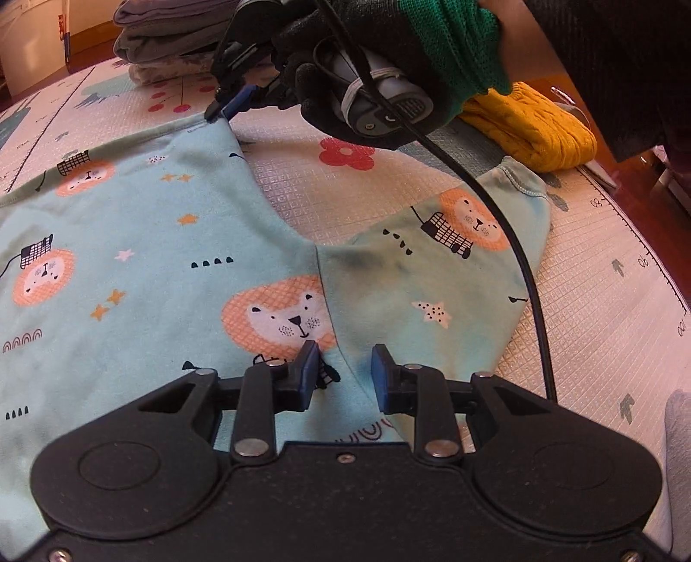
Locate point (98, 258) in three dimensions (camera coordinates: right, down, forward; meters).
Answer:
(-0.178, -0.014, 0.179)

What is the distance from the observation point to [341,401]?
149 millimetres

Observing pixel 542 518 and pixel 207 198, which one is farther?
pixel 207 198

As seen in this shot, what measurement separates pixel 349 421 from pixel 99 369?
0.143 metres

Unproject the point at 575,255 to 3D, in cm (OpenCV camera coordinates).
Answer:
(22.0, -2.2, 25.3)

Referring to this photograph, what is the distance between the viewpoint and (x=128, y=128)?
0.964 feet

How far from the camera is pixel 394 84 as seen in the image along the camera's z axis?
0.460ft

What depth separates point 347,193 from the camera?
9.95 inches

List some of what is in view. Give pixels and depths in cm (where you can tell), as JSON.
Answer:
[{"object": "black cable", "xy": [518, 259]}, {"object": "yellow knit garment", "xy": [531, 125], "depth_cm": 28.8}]

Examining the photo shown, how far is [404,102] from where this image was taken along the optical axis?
148mm

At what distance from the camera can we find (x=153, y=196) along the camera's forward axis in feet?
0.717

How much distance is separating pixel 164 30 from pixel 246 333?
444 millimetres

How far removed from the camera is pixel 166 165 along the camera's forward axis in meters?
0.242

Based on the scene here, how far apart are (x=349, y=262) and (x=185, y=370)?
0.111 meters

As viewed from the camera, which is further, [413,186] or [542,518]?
[413,186]

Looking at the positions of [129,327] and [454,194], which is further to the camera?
[454,194]

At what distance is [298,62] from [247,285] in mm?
143

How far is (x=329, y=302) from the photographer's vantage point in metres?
0.178
